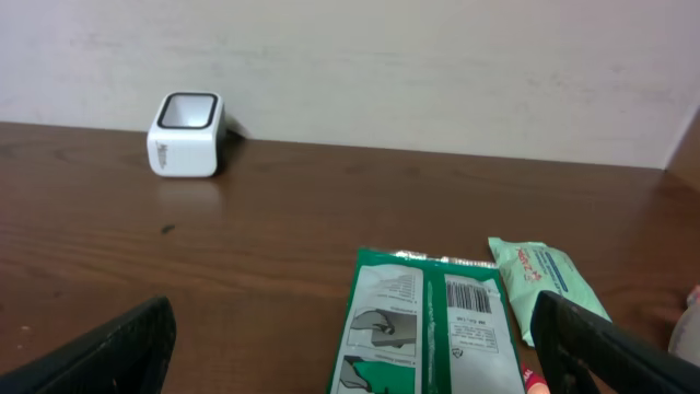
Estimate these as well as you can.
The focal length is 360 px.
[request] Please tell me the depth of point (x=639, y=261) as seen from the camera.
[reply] 39.7 centimetres
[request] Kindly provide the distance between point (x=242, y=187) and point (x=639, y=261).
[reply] 48.5 centimetres
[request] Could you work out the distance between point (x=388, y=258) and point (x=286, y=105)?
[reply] 34.9 centimetres
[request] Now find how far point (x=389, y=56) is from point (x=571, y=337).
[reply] 52.9 centimetres
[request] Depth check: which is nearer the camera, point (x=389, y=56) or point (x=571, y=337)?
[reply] point (x=571, y=337)
